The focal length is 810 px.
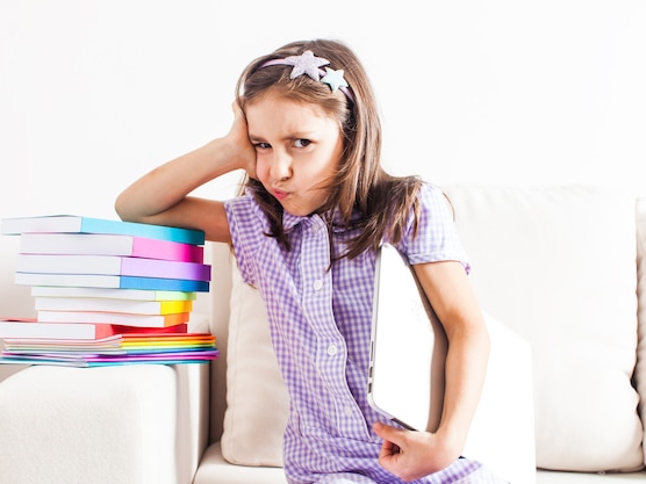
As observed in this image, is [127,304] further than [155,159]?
No

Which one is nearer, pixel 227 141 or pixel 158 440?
pixel 158 440

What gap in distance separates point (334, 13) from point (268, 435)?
866mm

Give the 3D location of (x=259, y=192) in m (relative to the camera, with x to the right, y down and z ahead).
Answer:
(-0.10, -0.08, 1.26)

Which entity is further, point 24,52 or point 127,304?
point 24,52

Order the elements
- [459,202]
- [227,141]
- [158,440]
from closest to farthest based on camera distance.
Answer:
1. [158,440]
2. [227,141]
3. [459,202]

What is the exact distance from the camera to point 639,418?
139 centimetres

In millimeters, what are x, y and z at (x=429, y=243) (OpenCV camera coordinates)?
(148, 2, 1123)

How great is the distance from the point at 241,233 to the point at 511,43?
0.78 metres

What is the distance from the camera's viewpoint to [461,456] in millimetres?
1079

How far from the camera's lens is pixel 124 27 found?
1.67m

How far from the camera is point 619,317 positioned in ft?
4.64

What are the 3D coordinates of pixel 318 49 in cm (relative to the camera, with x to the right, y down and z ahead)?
(-1, -28, 117)

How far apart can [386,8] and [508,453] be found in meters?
0.96

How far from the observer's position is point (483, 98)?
168 cm

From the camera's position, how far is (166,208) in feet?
4.14

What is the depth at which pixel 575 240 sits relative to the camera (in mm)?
1430

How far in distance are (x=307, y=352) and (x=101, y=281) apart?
309 mm

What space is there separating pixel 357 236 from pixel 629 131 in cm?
81

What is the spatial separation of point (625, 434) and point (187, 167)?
2.77 feet

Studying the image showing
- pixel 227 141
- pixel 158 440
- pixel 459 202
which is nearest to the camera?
pixel 158 440

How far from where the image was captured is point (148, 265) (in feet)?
3.74

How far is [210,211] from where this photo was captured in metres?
1.29
